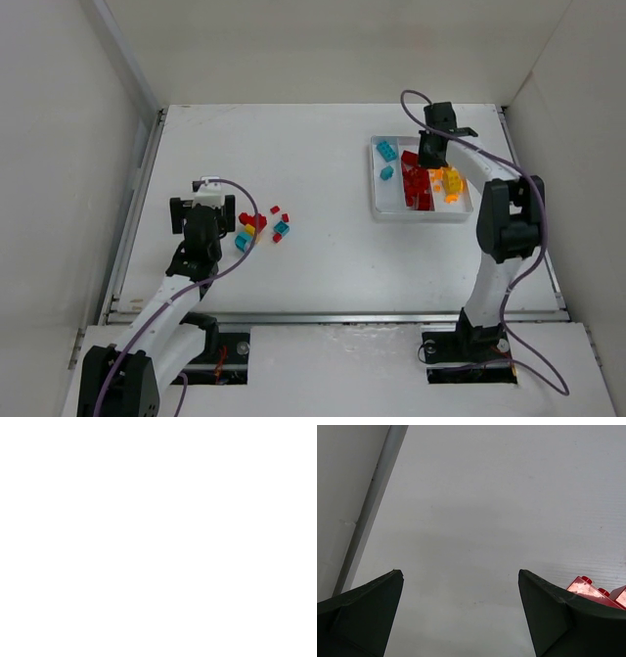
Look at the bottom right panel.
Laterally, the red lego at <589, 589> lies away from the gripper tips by 10.9 centimeters to the right.
